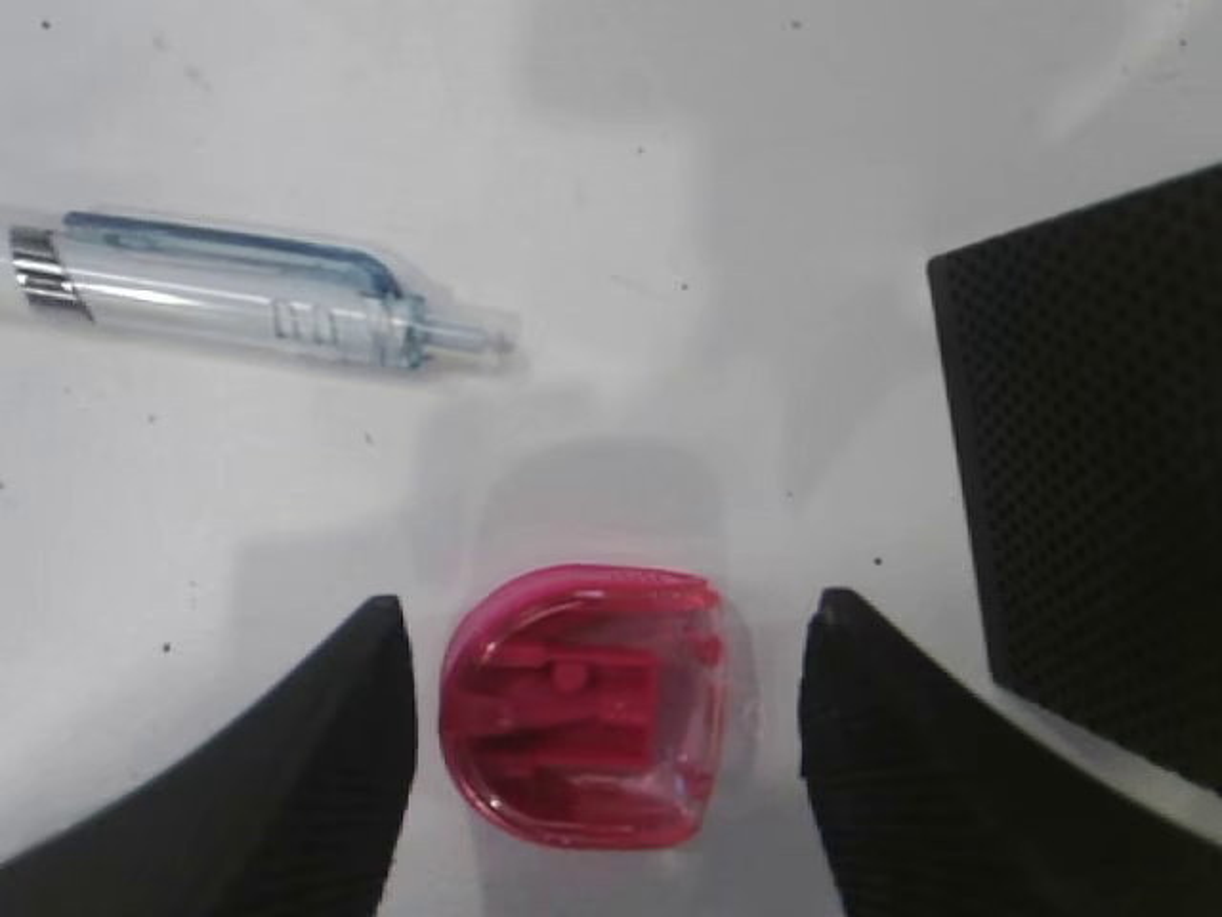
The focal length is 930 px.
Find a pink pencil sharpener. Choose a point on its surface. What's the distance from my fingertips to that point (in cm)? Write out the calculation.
Where the fingertips would meet: at (605, 618), depth ~ 12.1 cm
Pink pencil sharpener: at (583, 703), depth ~ 13.0 cm
Ahead = object depth - fingertip depth = 13.0 - 12.1 = 0.9 cm
Right of the fingertips ~ -0.3 cm
Down from the fingertips ~ 1.4 cm
Total distance = sqrt(ahead**2 + right**2 + down**2) = sqrt(0.9**2 + (-0.3)**2 + 1.4**2) = 1.7 cm
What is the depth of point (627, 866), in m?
0.144
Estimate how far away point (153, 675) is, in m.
0.133
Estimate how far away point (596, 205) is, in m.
0.143
